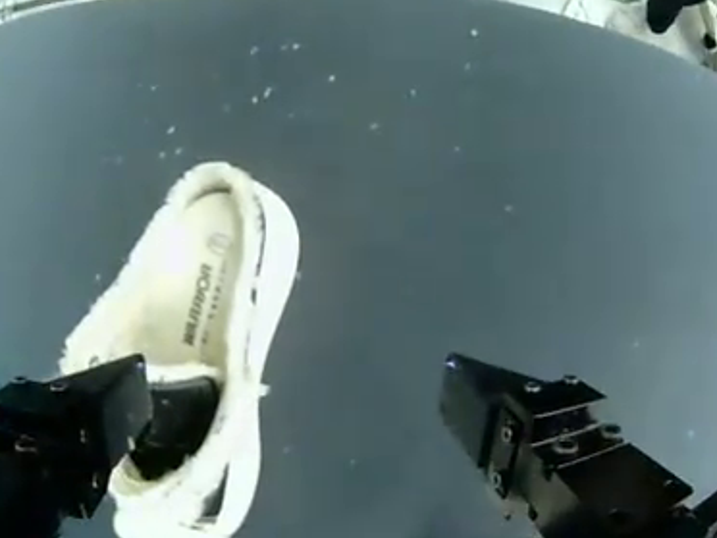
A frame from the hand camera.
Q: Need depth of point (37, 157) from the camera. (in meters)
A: 0.274 m.
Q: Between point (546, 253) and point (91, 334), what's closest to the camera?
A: Point (91, 334).
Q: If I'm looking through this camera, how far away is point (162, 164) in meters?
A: 0.256 m.
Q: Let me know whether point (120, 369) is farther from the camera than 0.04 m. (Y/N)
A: Y.
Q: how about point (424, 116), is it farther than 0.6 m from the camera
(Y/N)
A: N.
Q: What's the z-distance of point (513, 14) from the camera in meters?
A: 0.230 m.
